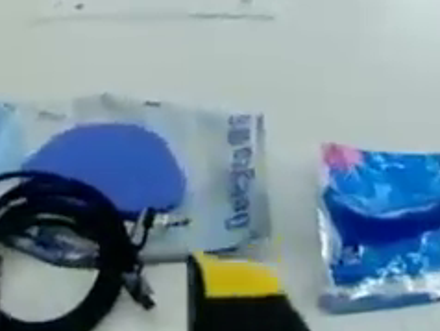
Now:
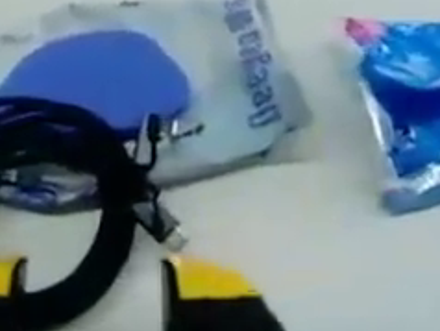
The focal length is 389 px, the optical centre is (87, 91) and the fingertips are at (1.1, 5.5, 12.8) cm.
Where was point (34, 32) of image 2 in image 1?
[67, 113]
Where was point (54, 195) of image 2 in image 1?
[64, 252]
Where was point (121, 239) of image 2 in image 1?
[108, 296]
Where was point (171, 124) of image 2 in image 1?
[163, 216]
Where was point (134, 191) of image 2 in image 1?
[125, 262]
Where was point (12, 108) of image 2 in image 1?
[39, 179]
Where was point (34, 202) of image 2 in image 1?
[47, 255]
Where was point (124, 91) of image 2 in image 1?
[132, 181]
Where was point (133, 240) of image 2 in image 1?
[117, 298]
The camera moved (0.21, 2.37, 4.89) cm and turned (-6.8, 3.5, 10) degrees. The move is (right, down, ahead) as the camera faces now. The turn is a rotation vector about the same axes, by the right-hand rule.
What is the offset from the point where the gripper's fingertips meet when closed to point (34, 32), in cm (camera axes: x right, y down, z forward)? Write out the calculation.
Match in image 1: (67, 113)
Lens distortion: small
With the camera's turn undone = (67, 113) rotated by (6.8, -3.5, -10) degrees = (43, 72)
Disparity in y = 72 - 32 = 40 px
Pixels from centre = 72 - 91 = -19 px
Depth = (focal length · move down - pixels from centre · move ahead) / disparity = (389 · 2.37 - (-19) · 4.89) / 40 = (921.93 - (-92.91)) / 40 = 1014.84 / 40 = 25.4 cm
Right of the camera = (x - centre x) · depth / focal length = (34 - 87) · 25.4 / 389 = -3.5 cm
Down from the camera = (y - centre y) · depth / focal length = (32 - 91) · 25.4 / 389 = -3.9 cm
From the fingertips = (right, down, depth) - fingertips = (-3.5, -3.9, 25.4) - (1.1, 5.5, 12.8) = (-4.6, -9.4, 12.6) cm
Between the fingers? no
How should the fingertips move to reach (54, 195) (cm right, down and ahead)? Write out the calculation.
Match in image 1: (64, 252)
Lens distortion: too large to triangulate
Estimated depth ≈ 17.4 cm
Right of the camera = (x - centre x) · depth / focal length = (54 - 87) · 17.4 / 389 = -1.5 cm
Down from the camera = (y - centre y) · depth / focal length = (195 - 91) · 17.4 / 389 = 4.7 cm
From the fingertips = (right, down, depth) - fingertips = (-1.5, 4.7, 17.4) - (1.1, 5.5, 12.8) = (-2.6, -0.8, 4.6) cm
Between the fingers? no
